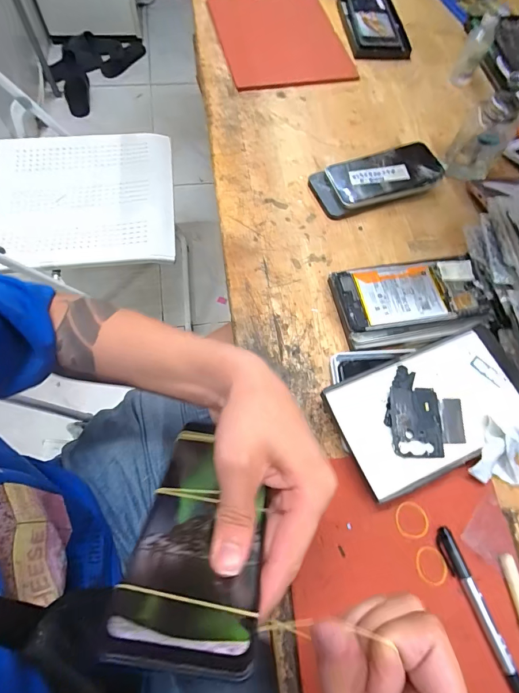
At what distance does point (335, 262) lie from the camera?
43.9 cm

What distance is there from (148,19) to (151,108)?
482 millimetres

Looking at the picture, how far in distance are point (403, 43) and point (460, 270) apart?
16.62 inches

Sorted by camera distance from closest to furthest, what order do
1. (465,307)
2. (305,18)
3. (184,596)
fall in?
(184,596) < (465,307) < (305,18)

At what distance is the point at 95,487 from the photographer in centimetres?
45.7

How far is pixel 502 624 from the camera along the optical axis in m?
0.294

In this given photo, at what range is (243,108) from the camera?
0.522 metres

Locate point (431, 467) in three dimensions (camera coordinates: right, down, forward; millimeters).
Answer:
(156, 109, 333)

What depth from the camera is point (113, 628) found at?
0.175 metres

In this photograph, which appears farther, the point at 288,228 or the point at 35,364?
the point at 288,228

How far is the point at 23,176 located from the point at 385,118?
0.751 meters

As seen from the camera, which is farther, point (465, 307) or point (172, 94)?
point (172, 94)

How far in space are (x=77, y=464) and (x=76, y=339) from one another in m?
0.232

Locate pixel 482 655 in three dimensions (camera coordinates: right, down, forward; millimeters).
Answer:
(175, 243, 292)

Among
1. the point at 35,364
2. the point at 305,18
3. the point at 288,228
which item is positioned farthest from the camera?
the point at 305,18

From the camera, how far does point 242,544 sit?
0.209m

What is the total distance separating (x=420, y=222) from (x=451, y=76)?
0.297m

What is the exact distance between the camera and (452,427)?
348 mm

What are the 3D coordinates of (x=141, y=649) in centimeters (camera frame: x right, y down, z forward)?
(-5.4, 13.9, 17.2)

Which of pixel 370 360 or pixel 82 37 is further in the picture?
pixel 82 37

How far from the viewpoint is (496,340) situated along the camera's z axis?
0.384m

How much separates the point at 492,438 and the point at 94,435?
1.513 ft

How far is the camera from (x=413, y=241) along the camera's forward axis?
45.1 centimetres
